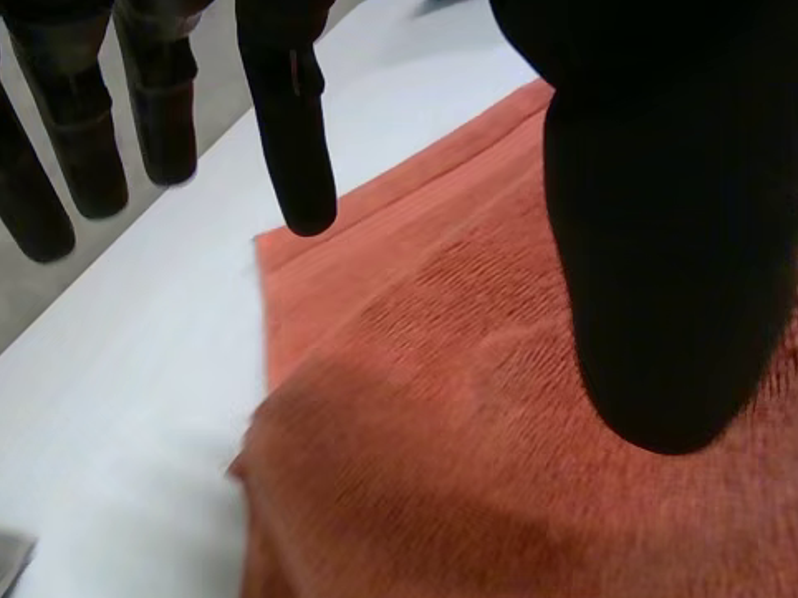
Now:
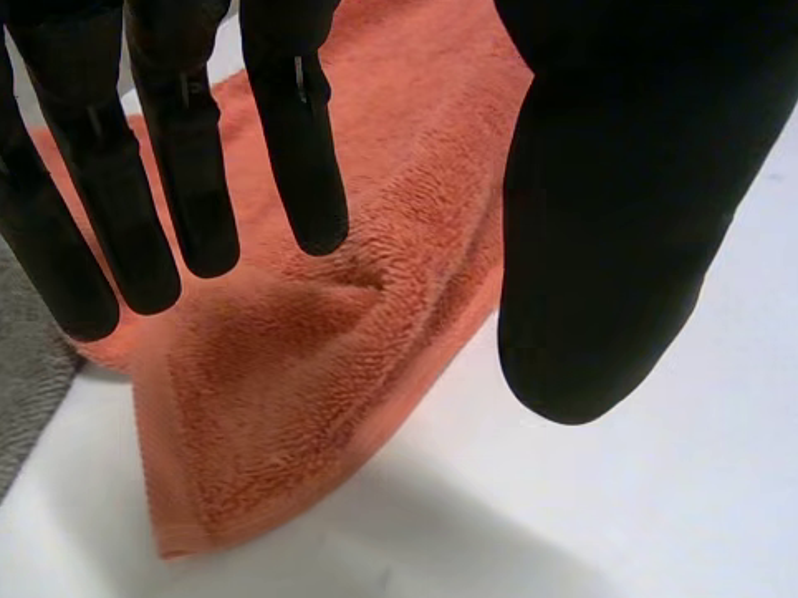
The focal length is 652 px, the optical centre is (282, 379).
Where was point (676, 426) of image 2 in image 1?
out of view
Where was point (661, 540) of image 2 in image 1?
out of view
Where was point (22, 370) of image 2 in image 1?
out of view
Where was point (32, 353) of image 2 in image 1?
out of view
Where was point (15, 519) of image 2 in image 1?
out of view
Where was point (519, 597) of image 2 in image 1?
out of view
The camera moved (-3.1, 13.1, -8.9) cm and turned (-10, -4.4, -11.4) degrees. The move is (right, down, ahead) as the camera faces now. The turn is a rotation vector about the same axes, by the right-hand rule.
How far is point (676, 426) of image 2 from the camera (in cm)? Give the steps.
Match in image 1: out of view, so can't triangulate
Depth ~ 15.5 cm
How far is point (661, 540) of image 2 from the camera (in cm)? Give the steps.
Match in image 1: out of view, so can't triangulate
Depth ~ 14.0 cm
